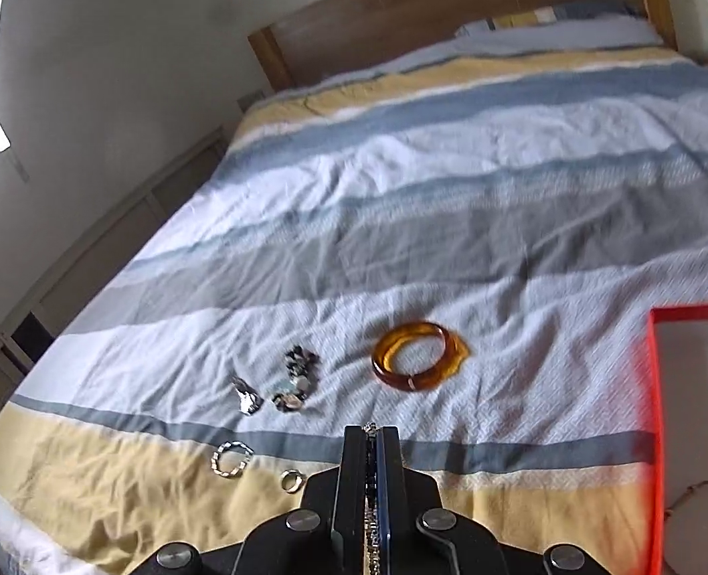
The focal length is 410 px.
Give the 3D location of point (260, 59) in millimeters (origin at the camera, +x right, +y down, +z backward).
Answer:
(-463, -1137, -1785)

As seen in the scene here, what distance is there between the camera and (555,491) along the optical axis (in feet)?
0.709

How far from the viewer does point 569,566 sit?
0.180 feet

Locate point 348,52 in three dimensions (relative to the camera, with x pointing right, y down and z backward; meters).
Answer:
(-0.035, -1.073, -1.664)

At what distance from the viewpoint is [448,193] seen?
0.582m

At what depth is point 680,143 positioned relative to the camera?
447 mm

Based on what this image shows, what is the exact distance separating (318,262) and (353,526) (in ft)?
1.600

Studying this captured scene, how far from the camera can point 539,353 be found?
30.9 centimetres

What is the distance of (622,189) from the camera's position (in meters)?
0.418

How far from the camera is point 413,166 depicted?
71.3cm

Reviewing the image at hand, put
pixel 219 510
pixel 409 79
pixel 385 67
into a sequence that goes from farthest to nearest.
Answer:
1. pixel 385 67
2. pixel 409 79
3. pixel 219 510

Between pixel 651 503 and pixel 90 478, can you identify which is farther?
pixel 90 478

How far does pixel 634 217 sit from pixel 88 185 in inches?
70.99

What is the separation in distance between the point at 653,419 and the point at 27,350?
5.505ft

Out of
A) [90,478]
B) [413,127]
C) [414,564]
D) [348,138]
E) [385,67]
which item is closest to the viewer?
[414,564]

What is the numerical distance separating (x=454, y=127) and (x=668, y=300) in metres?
0.646

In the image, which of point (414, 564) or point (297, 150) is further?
point (297, 150)

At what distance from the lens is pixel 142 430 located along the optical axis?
0.424 meters

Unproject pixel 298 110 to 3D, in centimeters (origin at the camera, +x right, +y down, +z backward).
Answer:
(-21.1, -66.9, -144.4)

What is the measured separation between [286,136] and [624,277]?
1.247 m

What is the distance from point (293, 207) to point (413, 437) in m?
0.572

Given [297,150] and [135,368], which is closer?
[135,368]

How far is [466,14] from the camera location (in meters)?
1.387
